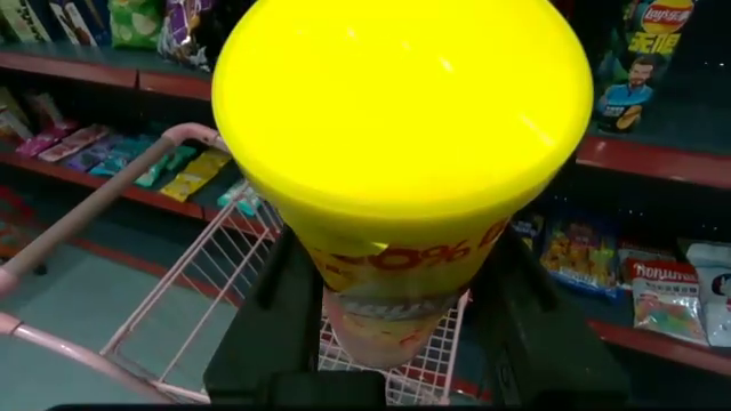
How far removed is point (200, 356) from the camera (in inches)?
48.45

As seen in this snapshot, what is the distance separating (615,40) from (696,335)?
1.961ft

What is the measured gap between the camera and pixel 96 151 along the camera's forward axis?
1.229m

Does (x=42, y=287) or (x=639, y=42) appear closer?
(x=639, y=42)

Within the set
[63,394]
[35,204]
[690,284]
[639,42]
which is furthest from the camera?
[35,204]

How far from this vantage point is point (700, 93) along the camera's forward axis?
58.9 centimetres

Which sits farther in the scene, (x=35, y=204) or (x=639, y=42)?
(x=35, y=204)

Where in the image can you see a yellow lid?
(401,126)

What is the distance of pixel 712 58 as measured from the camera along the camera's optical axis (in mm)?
657

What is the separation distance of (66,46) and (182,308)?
915 millimetres

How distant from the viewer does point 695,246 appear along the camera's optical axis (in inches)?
31.48

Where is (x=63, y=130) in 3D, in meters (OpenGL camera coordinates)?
(-1.094, 0.293, -1.335)

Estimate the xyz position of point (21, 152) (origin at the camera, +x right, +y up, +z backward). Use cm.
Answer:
(-119.7, 20.6, -128.3)

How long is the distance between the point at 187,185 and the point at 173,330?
23.08 inches

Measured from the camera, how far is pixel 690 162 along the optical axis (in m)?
0.484

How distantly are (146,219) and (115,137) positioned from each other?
16.88 inches

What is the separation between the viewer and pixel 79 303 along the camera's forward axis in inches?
59.18

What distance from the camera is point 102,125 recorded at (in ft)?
4.367
